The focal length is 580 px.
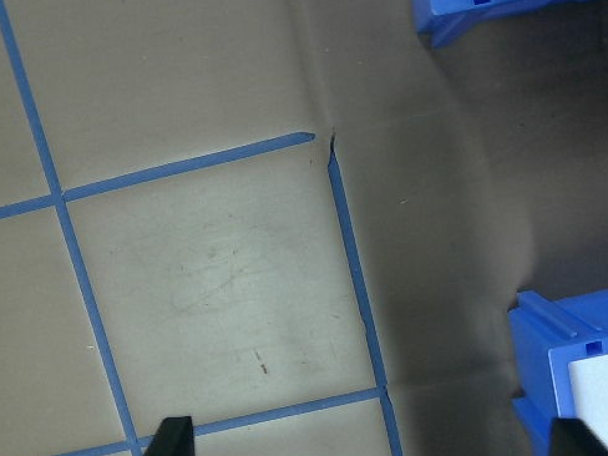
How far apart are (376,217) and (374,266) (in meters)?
0.04

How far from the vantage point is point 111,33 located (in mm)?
485

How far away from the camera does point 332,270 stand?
0.50 metres

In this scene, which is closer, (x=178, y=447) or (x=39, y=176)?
(x=178, y=447)

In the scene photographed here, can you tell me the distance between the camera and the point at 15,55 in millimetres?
491

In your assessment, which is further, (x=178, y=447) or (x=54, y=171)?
(x=54, y=171)

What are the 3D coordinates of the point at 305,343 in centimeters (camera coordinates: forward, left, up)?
(51.2, -0.2, -10.3)

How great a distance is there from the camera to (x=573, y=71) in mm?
470

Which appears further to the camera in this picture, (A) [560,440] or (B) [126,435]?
(B) [126,435]

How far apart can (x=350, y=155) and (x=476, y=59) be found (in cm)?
12.8

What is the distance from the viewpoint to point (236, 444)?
0.53 meters

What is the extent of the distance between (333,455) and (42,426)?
0.891ft

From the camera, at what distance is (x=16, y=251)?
1.687 feet

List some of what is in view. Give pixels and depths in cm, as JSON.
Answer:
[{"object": "button box", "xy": [556, 361], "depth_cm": 37.2}]

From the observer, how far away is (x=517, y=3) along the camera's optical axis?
392 mm

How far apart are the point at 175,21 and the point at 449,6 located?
22.8 centimetres

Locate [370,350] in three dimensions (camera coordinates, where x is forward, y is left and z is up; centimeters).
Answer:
(51.0, -5.9, -11.0)

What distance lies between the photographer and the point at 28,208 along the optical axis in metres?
0.51
